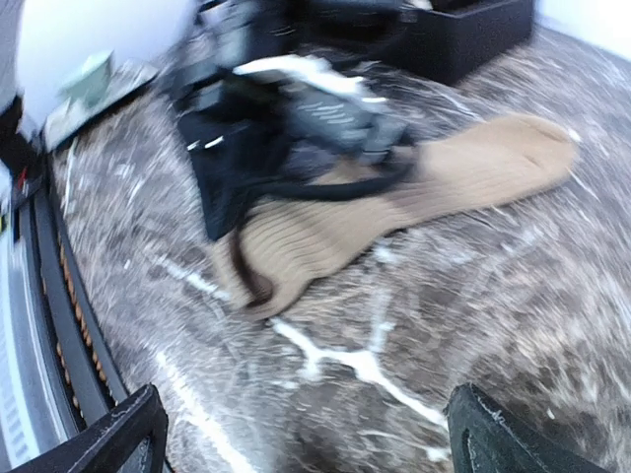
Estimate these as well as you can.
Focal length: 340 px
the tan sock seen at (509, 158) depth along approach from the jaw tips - 0.155m
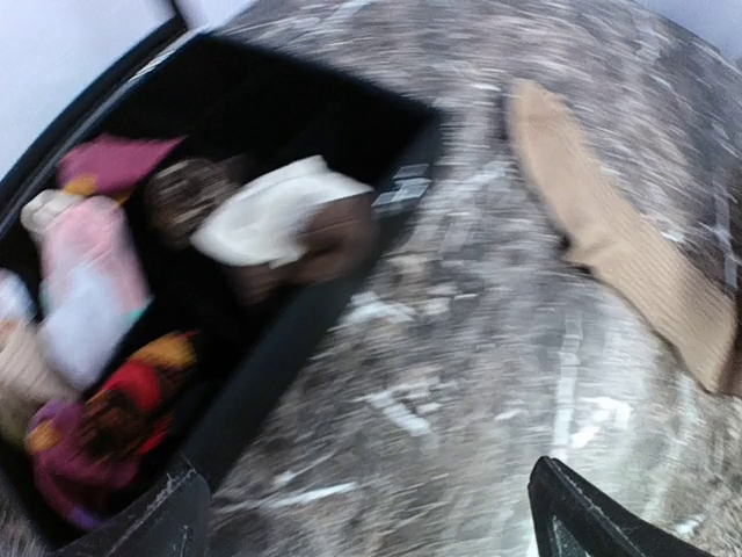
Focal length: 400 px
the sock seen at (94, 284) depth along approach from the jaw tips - 0.093m
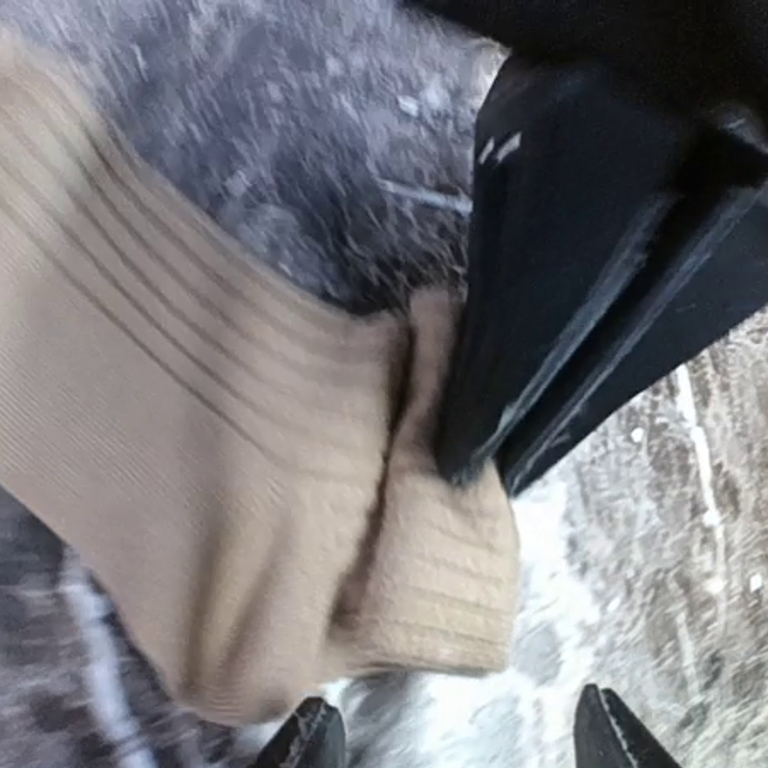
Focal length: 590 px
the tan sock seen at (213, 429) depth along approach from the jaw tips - 0.037m
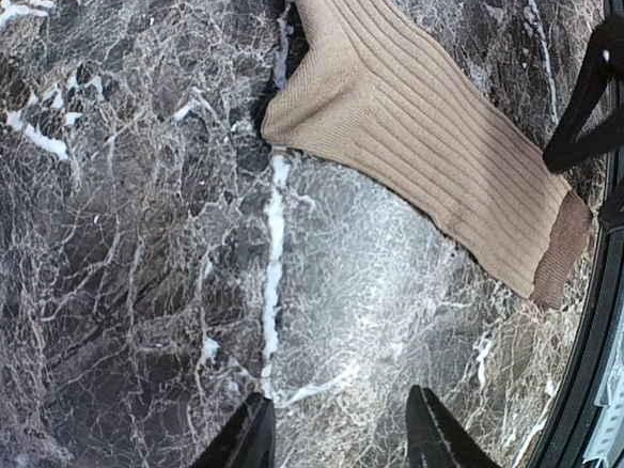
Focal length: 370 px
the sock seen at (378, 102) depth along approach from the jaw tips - 0.103m
